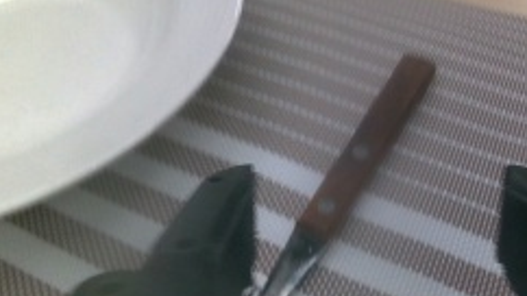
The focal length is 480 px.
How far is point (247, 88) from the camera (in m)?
0.206
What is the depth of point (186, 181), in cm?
17.7
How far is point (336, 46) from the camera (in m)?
0.224
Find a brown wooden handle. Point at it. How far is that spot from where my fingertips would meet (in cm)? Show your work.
Where the fingertips would meet: at (372, 196), depth ≈ 11.2 cm
Brown wooden handle: at (377, 131), depth ≈ 18.1 cm
Forward = object depth - fingertip depth = 18.1 - 11.2 = 6.9 cm
Right of the fingertips ≈ 0.8 cm
Down from the fingertips ≈ -2.1 cm
Total distance = √(forward² + right² + down²) = √(6.9² + 0.8² + (-2.1)²) = 7.3 cm
